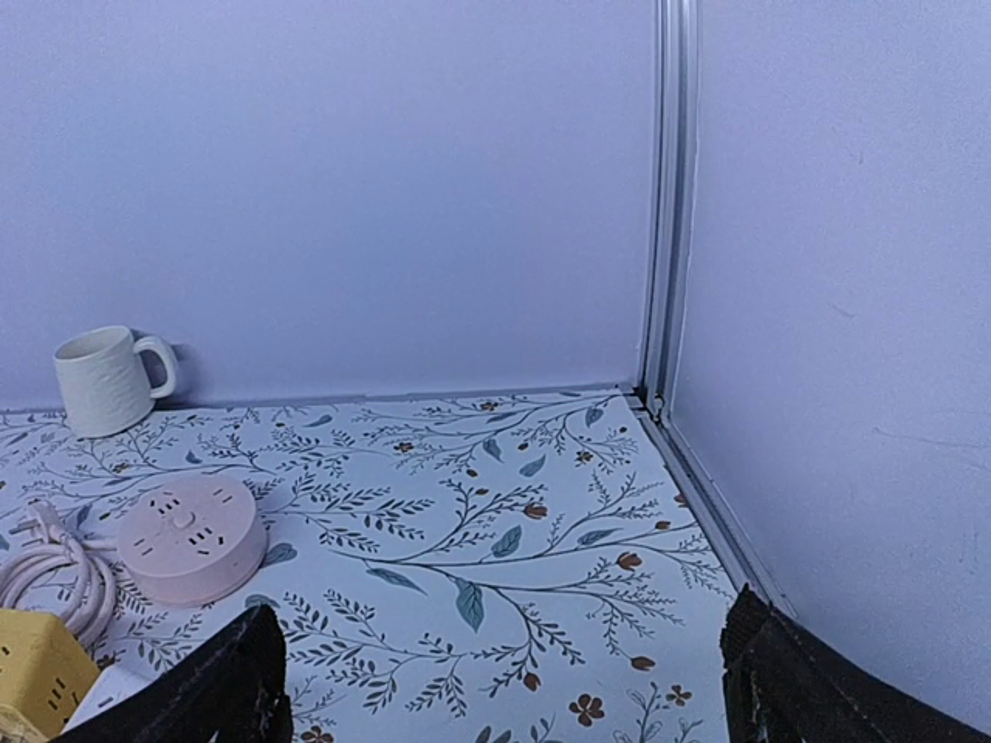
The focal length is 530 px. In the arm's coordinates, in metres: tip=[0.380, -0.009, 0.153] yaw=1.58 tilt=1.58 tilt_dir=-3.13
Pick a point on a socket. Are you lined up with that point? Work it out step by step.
Socket: at (191, 537)
Going straight down, the gripper lands: below the picture
Error right in the picture ~ -0.190 m
Error up in the picture ~ 0.143 m
Picture right, in the arm's axes = (cos(yaw), sin(yaw)) = (cos(1.58), sin(1.58)) = (-0.009, 1.000)
Picture up, in the arm's axes = (-sin(yaw), cos(yaw)) = (-1.000, -0.009)
Move = error right * picture right + error up * picture up = -0.190 * (-0.009, 1.000) + 0.143 * (-1.000, -0.009) = (-0.141, -0.191) m
Goal = tip + move = (0.380, -0.009) + (-0.141, -0.191) = (0.239, -0.200) m
Distance to move = sqrt((-0.141)**2 + (-0.191)**2) = 0.237 m
Lined up (within 0.02 m)? 0.237 >= 0.02, so no
